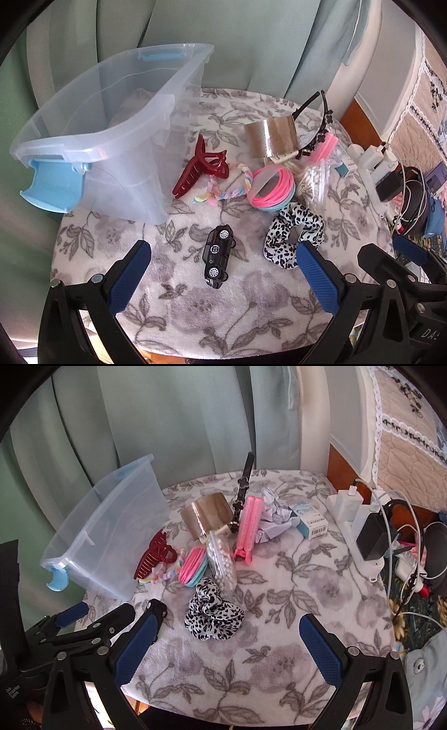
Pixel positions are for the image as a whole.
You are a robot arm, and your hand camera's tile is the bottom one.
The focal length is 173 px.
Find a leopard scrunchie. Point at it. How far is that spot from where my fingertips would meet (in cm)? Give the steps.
Where the fingertips would meet: at (227, 610), depth ≈ 12.9 cm
Leopard scrunchie: at (212, 613), depth ≈ 19.8 cm
Ahead = object depth - fingertip depth = 19.8 - 12.9 = 6.9 cm
Right of the fingertips ≈ -1.7 cm
Down from the fingertips ≈ 2.2 cm
Distance = √(ahead² + right² + down²) = √(6.9² + (-1.7)² + 2.2²) = 7.4 cm
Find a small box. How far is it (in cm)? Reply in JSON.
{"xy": [310, 523], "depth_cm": 26.1}
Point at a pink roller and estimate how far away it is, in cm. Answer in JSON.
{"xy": [249, 525], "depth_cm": 24.4}
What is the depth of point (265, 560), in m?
0.271
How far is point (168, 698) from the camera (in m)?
0.175
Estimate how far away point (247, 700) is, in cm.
16.0
